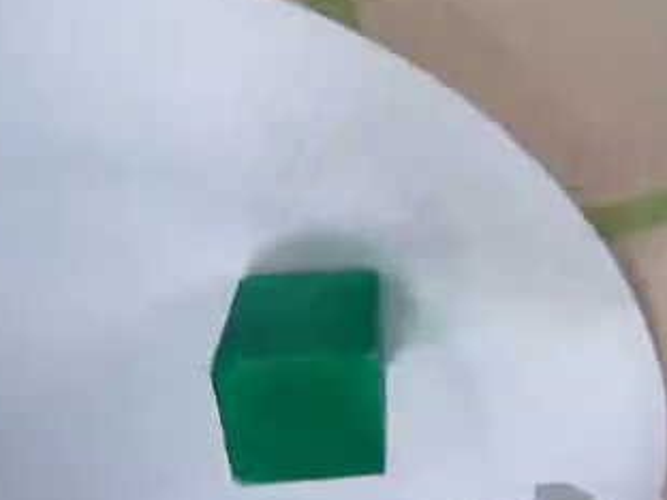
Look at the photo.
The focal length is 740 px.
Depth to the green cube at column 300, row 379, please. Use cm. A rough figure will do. 9
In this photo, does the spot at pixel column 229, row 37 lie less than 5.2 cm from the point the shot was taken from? nope
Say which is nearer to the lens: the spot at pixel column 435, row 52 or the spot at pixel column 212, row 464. spot at pixel column 435, row 52
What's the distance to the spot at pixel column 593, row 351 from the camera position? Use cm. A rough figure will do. 11
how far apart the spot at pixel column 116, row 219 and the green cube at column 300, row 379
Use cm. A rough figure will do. 3
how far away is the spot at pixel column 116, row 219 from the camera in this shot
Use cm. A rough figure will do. 10
